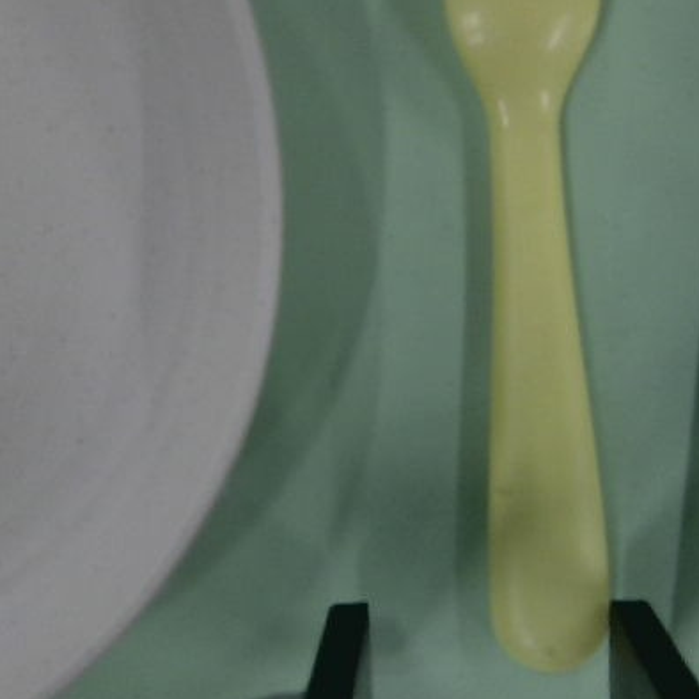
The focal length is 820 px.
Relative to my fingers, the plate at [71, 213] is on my left.
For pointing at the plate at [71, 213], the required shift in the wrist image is up.
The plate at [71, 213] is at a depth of 14.8 centimetres.
